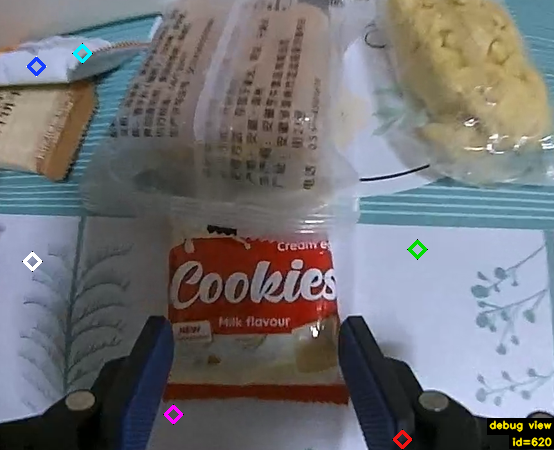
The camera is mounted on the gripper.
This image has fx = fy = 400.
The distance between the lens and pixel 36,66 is 15.9 cm.
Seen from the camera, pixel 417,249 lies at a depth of 14.2 cm.
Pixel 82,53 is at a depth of 15.5 cm.
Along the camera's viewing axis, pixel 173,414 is 13.6 cm out.
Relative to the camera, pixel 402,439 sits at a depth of 6.9 cm.
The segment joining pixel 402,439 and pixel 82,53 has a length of 19.1 cm.
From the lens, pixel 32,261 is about 16.3 cm away.
